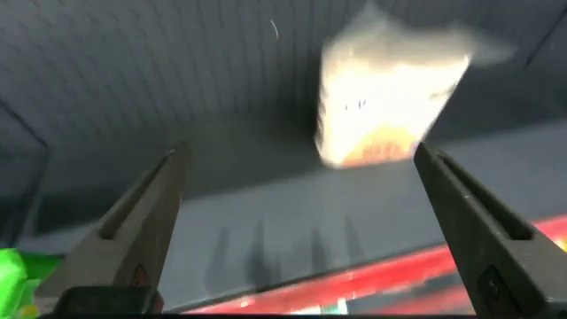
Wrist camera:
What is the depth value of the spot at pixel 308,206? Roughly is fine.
Close to 40 cm.
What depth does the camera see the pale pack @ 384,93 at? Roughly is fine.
33 cm from the camera.
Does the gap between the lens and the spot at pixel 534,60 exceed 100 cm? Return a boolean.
false
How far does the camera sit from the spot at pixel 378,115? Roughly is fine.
Roughly 36 cm.
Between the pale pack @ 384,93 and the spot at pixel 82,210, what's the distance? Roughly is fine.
Looks like 45 cm.
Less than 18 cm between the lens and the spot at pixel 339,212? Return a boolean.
false
